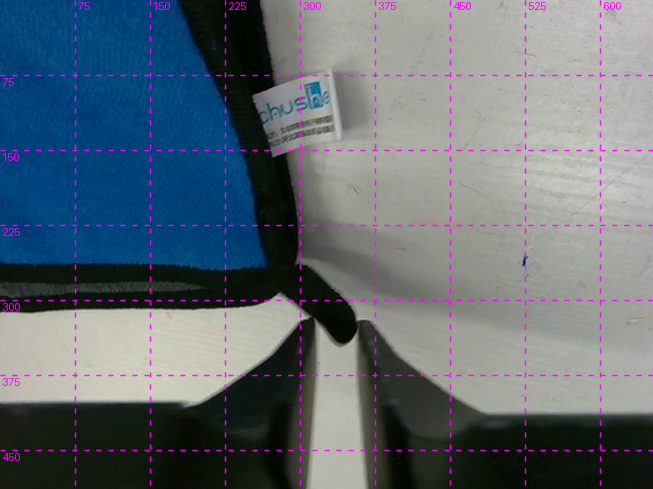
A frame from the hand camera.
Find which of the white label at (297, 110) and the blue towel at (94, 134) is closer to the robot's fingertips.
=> The white label.
